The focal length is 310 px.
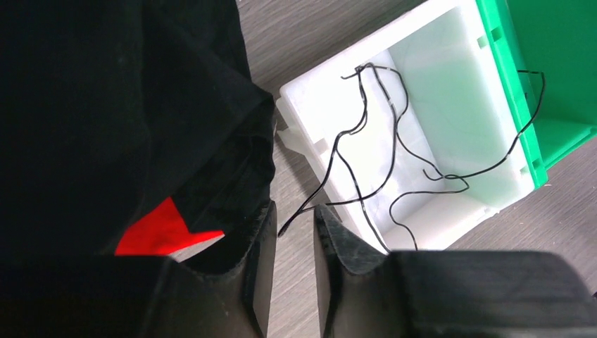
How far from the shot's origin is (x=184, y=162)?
17.8 centimetres

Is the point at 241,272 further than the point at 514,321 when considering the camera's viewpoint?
Yes

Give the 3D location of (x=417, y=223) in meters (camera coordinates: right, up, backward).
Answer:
(0.101, -0.045, -0.257)

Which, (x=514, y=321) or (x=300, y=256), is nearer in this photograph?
(x=514, y=321)

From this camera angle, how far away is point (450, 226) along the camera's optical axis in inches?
9.42

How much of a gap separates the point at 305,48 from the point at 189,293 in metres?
0.21

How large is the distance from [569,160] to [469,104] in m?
0.22

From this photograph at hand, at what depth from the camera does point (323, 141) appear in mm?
155

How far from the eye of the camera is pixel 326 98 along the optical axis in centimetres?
23.0

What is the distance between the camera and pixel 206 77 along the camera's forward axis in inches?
6.85

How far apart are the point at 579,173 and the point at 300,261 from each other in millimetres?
320

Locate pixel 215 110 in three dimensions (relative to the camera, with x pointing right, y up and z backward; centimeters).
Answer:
(-4.8, 3.5, -17.7)

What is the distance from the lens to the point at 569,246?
0.34m

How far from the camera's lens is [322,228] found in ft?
0.35

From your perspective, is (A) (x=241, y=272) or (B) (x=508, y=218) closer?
(A) (x=241, y=272)

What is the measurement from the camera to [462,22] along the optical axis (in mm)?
167

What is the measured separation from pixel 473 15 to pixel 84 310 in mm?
206
